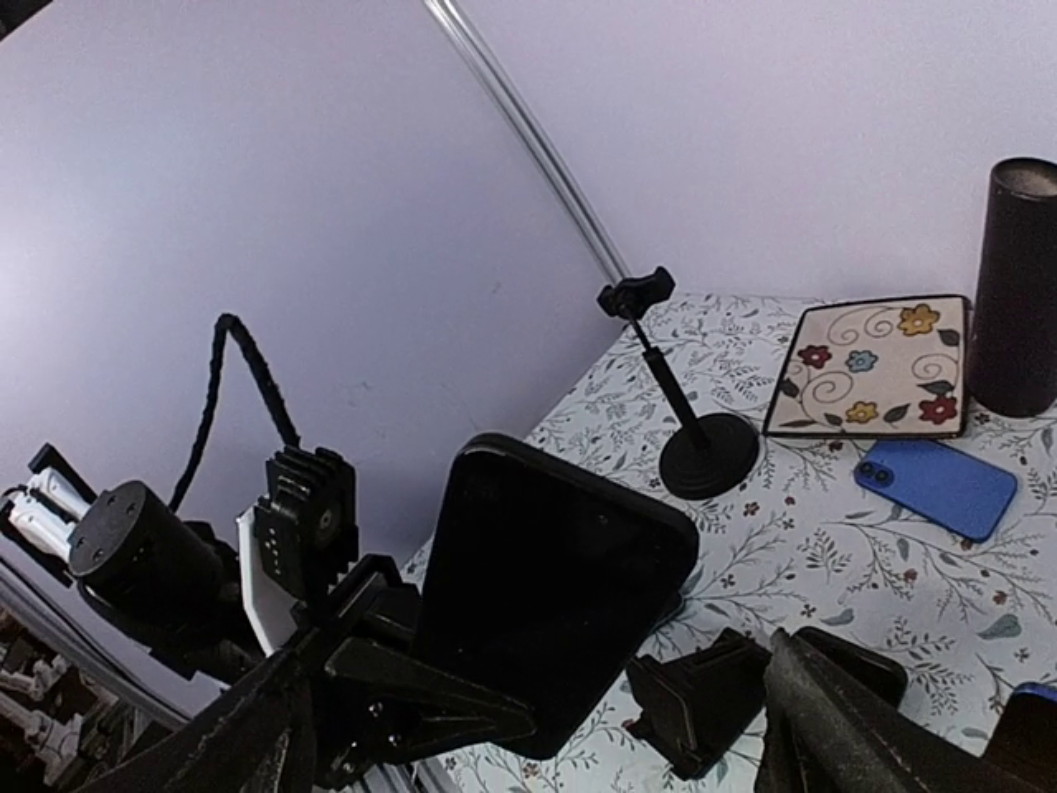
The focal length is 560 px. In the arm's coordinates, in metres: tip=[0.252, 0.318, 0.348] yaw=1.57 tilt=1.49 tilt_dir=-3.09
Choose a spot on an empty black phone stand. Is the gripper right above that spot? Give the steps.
Empty black phone stand: pixel (727, 694)
Spot straight below the gripper: below the picture
Gap right in the picture ≈ -0.029 m
Gap up in the picture ≈ 0.137 m
Picture right, in the arm's axes = (cos(yaw), sin(yaw)) = (cos(1.57), sin(1.57)) = (0.001, 1.000)
Picture up, in the arm's axes = (-sin(yaw), cos(yaw)) = (-1.000, 0.001)
Move = gap right × picture right + gap up × picture up = -0.029 × (0.001, 1.000) + 0.137 × (-1.000, 0.001) = (-0.137, -0.029) m
New position = tip + move = (0.252, 0.318) + (-0.137, -0.029) = (0.115, 0.289) m
Length of the move = √((-0.137)² + (-0.029)²) = 0.140 m
Lined up (within 0.02 m)? 0.140 ≥ 0.02, so no
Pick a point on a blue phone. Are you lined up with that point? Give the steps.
Blue phone: pixel (937, 484)
Spot straight below the gripper: below the picture
Gap right in the picture ≈ 0.196 m
Gap up in the picture ≈ 0.235 m
Picture right, in the arm's axes = (cos(yaw), sin(yaw)) = (cos(1.57), sin(1.57)) = (0.001, 1.000)
Picture up, in the arm's axes = (-sin(yaw), cos(yaw)) = (-1.000, 0.001)
Move = gap right × picture right + gap up × picture up = 0.196 × (0.001, 1.000) + 0.235 × (-1.000, 0.001) = (-0.235, 0.196) m
New position = tip + move = (0.252, 0.318) + (-0.235, 0.196) = (0.017, 0.514) m
Length of the move = √((-0.235)² + 0.196²) = 0.306 m
Lined up (within 0.02 m)? 0.306 ≥ 0.02, so no
